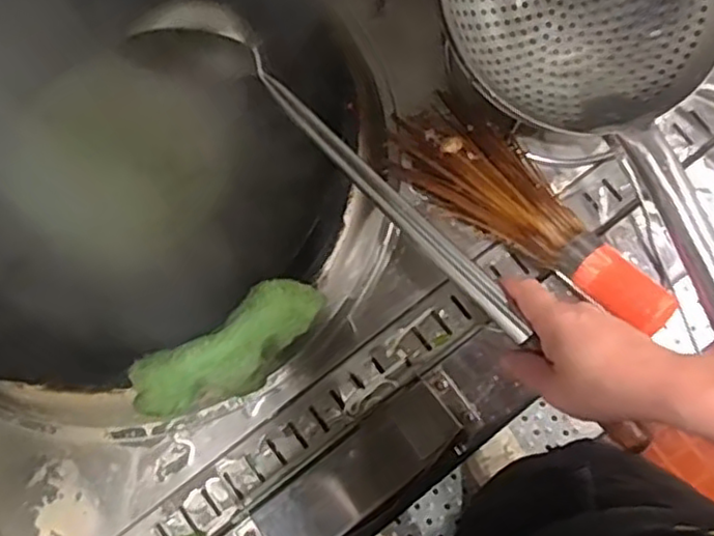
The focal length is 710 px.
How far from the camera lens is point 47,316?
0.49 meters

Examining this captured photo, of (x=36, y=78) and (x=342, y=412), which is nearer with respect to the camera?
(x=36, y=78)

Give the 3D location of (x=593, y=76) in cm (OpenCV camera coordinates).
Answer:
(23.1, -18.7, 68.9)

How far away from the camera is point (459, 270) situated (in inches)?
20.65

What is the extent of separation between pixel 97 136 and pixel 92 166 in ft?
0.07

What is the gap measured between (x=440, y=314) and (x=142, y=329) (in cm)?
30.6

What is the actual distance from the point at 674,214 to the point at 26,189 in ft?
1.63

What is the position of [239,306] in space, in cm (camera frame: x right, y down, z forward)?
(-8.3, 2.7, 50.1)

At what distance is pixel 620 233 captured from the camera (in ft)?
2.16

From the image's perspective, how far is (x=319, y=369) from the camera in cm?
68.1

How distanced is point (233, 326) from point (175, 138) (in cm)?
13.9

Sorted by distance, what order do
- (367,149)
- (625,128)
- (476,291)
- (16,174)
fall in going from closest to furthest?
(16,174)
(476,291)
(625,128)
(367,149)

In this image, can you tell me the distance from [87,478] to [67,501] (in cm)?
2.6

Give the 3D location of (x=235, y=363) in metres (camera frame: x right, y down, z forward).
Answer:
(-0.086, 0.068, 0.503)

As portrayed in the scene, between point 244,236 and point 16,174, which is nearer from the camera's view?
point 16,174

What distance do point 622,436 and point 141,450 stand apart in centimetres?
43.3

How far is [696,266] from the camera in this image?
0.58 m

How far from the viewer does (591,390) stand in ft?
1.47

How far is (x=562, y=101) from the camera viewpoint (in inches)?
26.70

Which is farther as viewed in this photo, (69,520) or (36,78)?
(69,520)

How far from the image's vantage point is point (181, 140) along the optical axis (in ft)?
1.67

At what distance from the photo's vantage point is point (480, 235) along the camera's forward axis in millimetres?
711

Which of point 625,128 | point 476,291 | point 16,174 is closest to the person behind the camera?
point 16,174
